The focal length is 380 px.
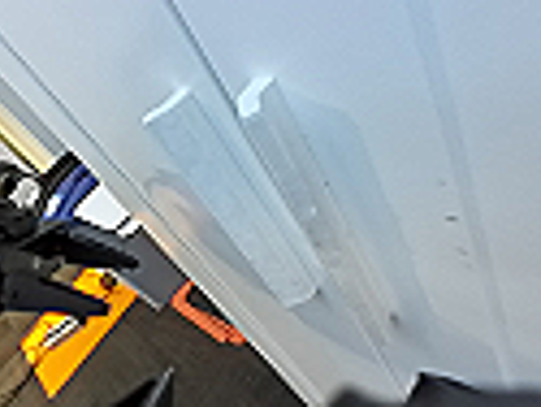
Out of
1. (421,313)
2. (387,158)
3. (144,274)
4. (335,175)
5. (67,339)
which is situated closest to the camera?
(387,158)

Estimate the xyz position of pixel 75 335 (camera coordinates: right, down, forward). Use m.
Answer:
(-0.989, 0.673, 1.810)

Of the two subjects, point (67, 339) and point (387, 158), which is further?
point (67, 339)

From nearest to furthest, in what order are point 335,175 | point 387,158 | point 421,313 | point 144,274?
point 387,158, point 335,175, point 421,313, point 144,274

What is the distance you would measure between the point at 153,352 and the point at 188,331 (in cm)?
17.8

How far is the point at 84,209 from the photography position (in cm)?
126.2

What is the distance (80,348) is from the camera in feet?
5.671

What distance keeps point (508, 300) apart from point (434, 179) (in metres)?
0.078

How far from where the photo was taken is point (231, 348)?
4.500ft

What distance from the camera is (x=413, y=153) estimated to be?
16.1cm

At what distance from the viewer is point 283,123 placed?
184 mm

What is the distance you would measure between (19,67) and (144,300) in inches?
61.53

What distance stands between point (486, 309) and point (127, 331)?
5.703 ft

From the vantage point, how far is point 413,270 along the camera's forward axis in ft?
0.745

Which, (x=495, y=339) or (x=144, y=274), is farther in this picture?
(x=144, y=274)

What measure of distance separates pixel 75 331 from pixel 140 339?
478mm

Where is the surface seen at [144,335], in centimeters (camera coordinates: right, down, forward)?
(-55.4, 58.4, 160.9)

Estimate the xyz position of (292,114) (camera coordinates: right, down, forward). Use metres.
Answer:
(0.010, -0.043, 0.188)

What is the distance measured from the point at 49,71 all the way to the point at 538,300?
40.7 cm

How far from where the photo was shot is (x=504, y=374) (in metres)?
0.251

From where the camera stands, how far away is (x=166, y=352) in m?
1.490

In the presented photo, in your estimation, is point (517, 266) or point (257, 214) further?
point (257, 214)

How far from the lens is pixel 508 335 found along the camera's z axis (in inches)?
8.57
